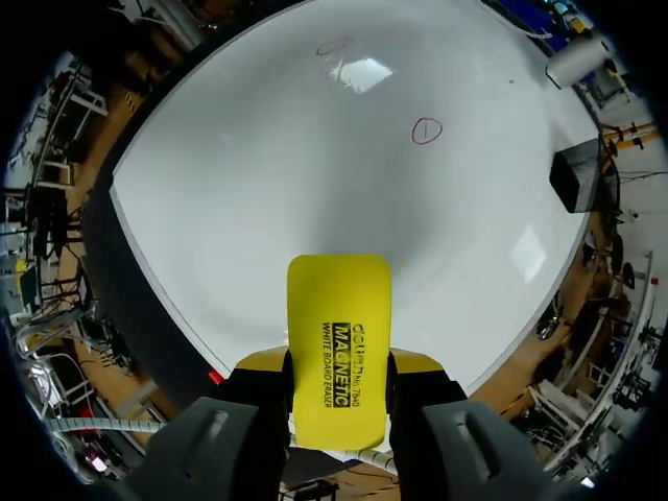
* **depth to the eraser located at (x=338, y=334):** 97 mm.
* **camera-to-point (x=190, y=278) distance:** 198 mm.
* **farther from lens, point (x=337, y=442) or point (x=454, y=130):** Point (x=454, y=130).
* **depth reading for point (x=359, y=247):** 192 mm.
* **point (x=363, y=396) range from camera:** 90 mm.
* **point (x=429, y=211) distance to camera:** 188 mm.
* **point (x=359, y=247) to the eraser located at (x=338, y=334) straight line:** 106 mm.
